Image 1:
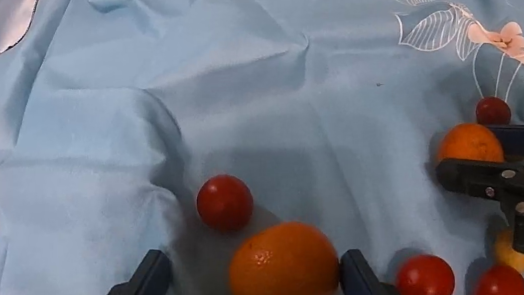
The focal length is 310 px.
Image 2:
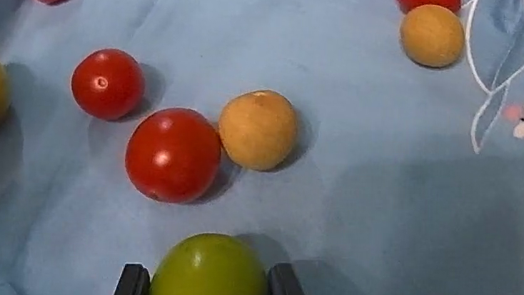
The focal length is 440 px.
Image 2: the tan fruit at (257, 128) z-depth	135 mm
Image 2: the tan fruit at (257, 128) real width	26 mm
